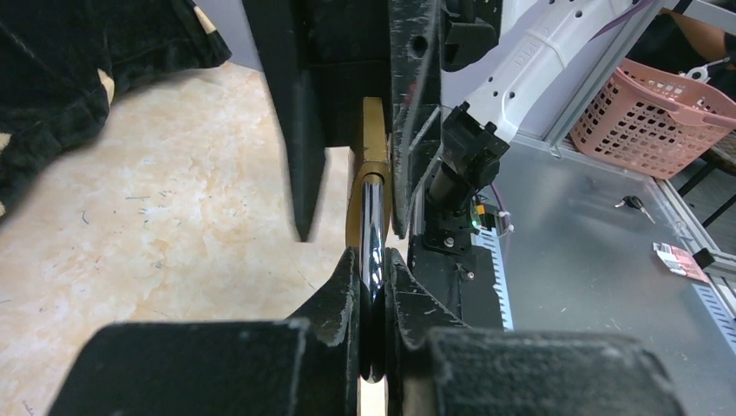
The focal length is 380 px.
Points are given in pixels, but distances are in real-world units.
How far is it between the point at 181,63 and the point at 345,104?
51.9 centimetres

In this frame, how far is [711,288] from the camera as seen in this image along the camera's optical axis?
0.603m

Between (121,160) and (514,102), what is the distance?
1.590 feet

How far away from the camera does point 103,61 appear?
47.3cm

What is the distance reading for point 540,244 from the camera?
22.34 inches

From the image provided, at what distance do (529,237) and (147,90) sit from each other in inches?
24.85

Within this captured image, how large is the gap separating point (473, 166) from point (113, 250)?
1.344 feet

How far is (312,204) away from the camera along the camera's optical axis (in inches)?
6.62

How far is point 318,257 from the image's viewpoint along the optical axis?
0.446 m

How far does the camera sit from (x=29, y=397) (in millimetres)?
283

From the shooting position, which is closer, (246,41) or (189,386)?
(189,386)

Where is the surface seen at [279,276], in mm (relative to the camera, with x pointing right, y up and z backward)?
(-104, -75, -414)

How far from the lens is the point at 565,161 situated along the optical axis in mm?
778

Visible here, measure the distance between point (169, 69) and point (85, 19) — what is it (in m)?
0.137

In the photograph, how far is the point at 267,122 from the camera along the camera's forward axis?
600 mm

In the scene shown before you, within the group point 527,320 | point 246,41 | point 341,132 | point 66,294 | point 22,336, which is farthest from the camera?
point 246,41

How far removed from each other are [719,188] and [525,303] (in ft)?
9.794

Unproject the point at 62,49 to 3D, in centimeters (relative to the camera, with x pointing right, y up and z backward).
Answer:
(-34.5, 17.5, -41.0)

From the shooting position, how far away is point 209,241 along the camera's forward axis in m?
0.420

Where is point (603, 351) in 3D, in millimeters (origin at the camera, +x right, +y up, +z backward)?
(21, -13, -34)

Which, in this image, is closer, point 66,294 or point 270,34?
point 270,34

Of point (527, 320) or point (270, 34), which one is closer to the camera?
point (270, 34)

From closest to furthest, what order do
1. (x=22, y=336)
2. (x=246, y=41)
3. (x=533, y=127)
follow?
1. (x=22, y=336)
2. (x=246, y=41)
3. (x=533, y=127)
